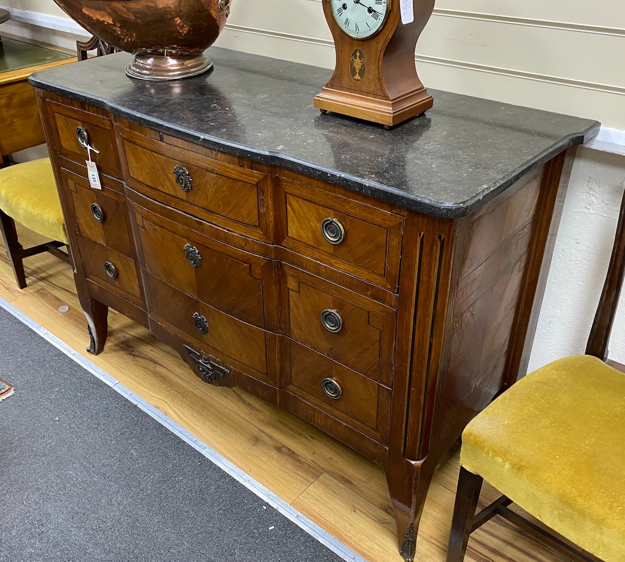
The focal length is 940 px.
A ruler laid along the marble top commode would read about 1.2 metres.
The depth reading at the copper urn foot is 2.3 metres.
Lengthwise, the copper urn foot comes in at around 0.2 metres.
